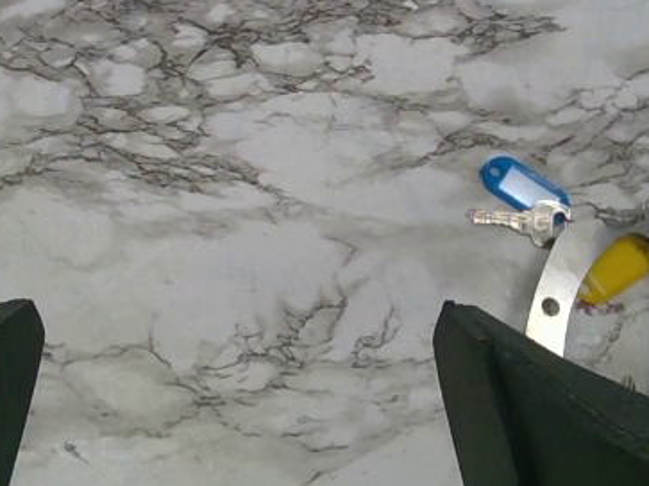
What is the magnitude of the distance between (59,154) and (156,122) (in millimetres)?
53

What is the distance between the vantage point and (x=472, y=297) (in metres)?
0.35

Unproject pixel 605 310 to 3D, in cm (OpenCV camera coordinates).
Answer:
(13.9, 3.3, 36.0)

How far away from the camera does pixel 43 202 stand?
1.121 feet

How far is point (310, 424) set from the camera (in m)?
0.32

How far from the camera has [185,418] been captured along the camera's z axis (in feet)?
1.03

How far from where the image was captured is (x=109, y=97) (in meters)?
0.37

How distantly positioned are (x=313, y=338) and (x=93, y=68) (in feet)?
0.62

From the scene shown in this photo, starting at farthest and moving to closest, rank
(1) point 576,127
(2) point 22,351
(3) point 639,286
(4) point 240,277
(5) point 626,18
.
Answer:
1. (5) point 626,18
2. (1) point 576,127
3. (3) point 639,286
4. (4) point 240,277
5. (2) point 22,351

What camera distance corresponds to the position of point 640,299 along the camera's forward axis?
365 millimetres

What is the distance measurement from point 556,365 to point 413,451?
225 mm

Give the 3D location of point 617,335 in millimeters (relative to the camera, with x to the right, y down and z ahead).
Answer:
(144, 45, 356)

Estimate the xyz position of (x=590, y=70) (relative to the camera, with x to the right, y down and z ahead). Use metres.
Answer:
(0.152, -0.099, 0.413)

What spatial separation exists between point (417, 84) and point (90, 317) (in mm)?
215

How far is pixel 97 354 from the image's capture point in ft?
1.05

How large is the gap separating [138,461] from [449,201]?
0.20m

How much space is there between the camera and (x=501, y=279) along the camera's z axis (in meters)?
0.36

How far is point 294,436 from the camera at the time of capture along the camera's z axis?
318mm

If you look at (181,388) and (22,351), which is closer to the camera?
(22,351)

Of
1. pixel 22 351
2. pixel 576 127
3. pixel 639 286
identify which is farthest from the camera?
pixel 576 127

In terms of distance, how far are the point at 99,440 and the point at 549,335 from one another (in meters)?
0.22

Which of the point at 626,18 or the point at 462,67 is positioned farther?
the point at 626,18

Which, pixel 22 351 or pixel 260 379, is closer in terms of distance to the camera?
pixel 22 351
